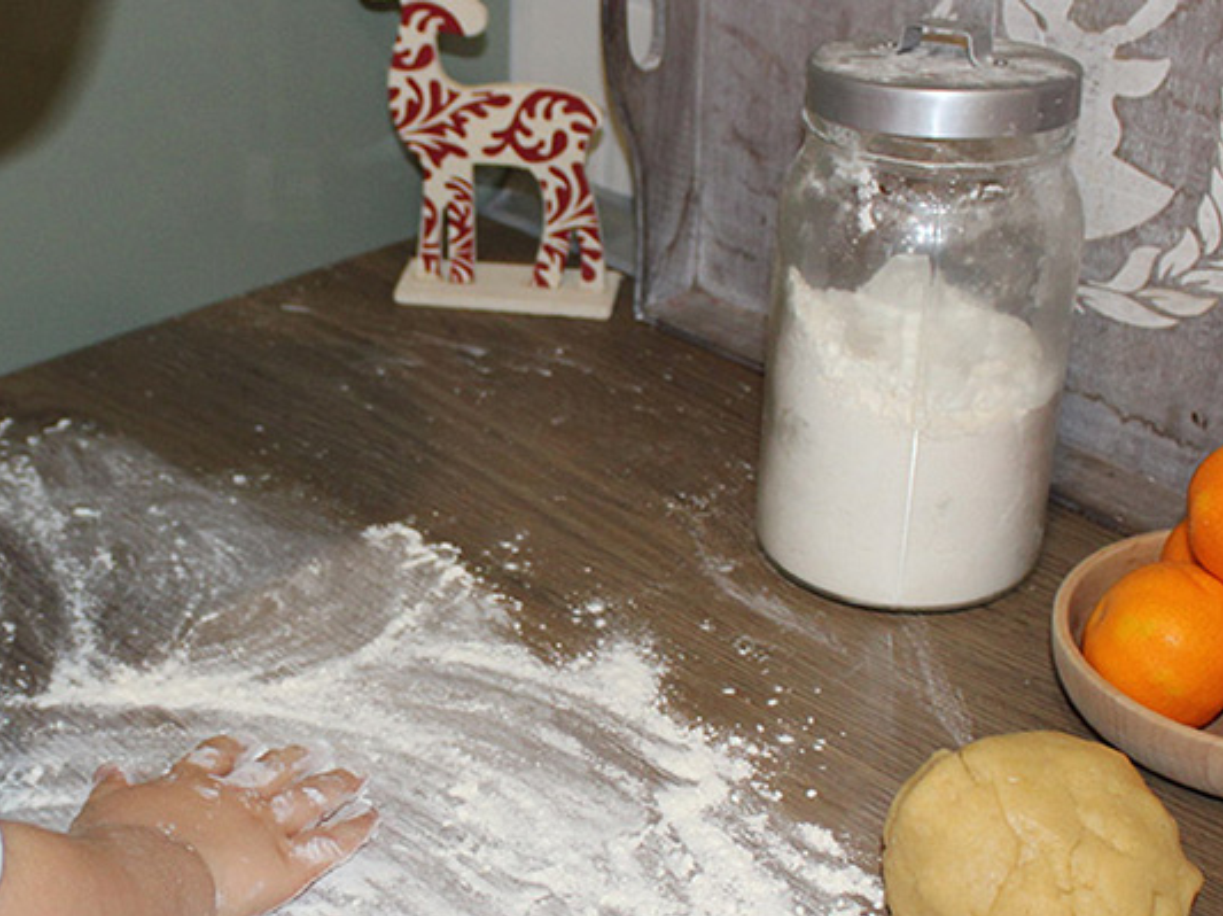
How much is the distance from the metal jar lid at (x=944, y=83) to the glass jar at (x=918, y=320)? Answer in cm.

9.5 centimeters.

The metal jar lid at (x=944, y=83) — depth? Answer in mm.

841 millimeters.

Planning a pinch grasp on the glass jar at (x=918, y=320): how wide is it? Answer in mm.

111 millimeters.

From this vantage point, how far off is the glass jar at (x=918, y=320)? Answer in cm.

89.4 centimeters.

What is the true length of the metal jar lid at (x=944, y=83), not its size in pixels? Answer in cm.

9.5 centimeters.

